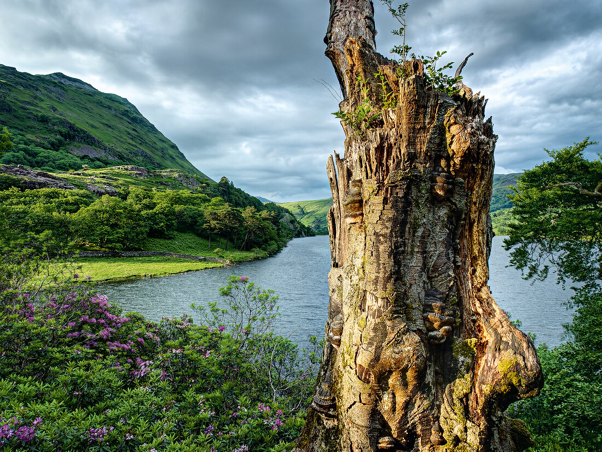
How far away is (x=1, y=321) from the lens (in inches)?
223

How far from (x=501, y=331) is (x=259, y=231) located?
226 feet

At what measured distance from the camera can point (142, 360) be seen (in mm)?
6691

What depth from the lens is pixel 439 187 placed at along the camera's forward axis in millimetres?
3729

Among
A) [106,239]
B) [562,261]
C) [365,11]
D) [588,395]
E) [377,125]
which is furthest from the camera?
[106,239]

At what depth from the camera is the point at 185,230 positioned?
70062 millimetres

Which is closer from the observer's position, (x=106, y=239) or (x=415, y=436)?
(x=415, y=436)

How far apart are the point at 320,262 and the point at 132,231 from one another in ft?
112

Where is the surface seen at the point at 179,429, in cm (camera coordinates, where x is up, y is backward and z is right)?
(-328, -450, -196)

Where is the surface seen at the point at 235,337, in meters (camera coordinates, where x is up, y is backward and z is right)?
(-4.00, -10.01, -2.35)

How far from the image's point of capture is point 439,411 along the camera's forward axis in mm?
3520

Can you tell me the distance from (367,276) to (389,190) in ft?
3.92

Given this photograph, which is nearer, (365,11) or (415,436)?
(415,436)

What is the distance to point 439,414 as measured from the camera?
3506 mm

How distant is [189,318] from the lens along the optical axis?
31.3 feet

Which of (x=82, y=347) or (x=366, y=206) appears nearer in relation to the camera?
(x=366, y=206)

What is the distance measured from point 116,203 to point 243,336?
5281cm

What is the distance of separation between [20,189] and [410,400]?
247 ft

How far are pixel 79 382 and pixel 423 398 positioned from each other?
5.41 metres

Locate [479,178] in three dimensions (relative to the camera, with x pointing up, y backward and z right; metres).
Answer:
(0.64, -3.81, 2.44)

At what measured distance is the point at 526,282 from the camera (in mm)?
35656

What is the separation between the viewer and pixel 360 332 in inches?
145

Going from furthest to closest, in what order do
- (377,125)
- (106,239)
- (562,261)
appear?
(106,239) > (562,261) > (377,125)
